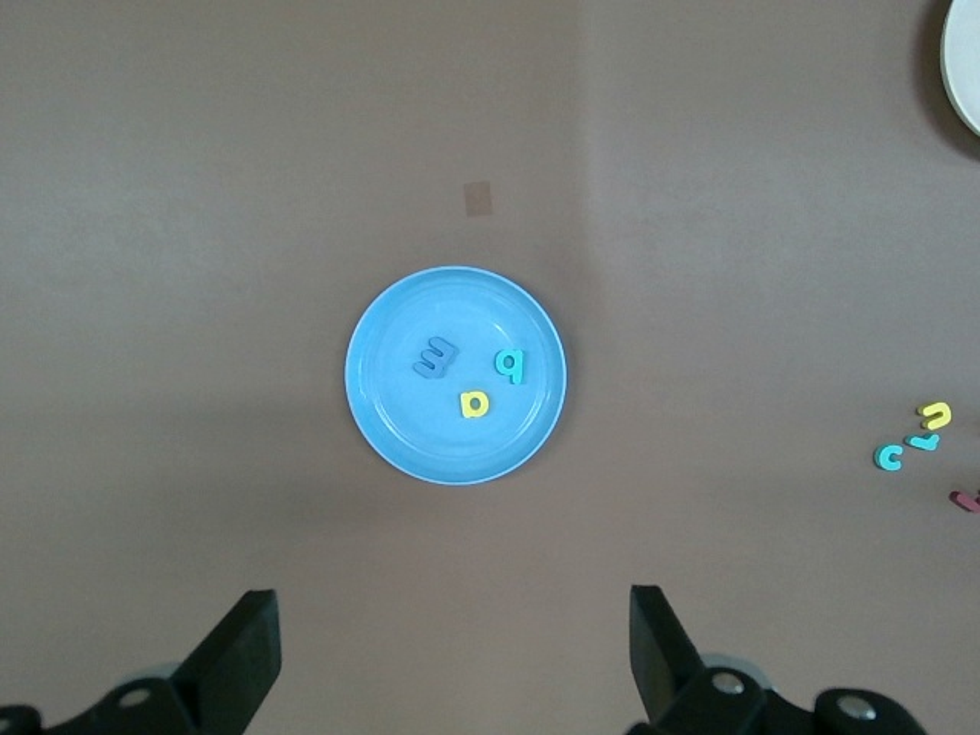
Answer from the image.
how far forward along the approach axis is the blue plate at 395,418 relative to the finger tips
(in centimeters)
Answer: The blue plate at 395,418 is 38.9 centimeters ahead.
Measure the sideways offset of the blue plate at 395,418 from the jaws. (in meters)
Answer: Roughly 0.082 meters left.
